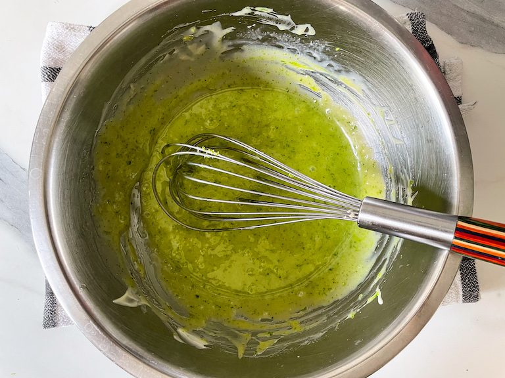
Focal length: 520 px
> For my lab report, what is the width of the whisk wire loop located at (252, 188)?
55 millimeters.
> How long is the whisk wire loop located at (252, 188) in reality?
137 millimeters.
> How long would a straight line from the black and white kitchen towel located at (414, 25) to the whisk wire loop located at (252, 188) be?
145 millimeters.
